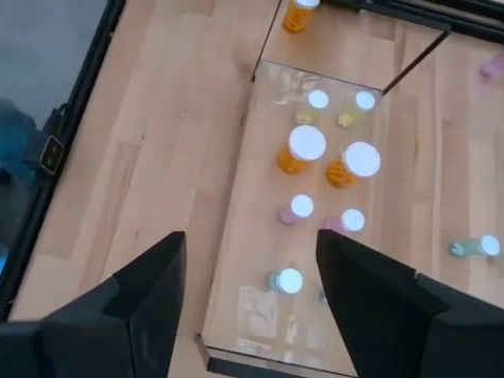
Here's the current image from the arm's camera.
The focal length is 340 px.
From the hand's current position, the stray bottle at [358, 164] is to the right.
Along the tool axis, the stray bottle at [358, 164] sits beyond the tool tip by twelve inches.
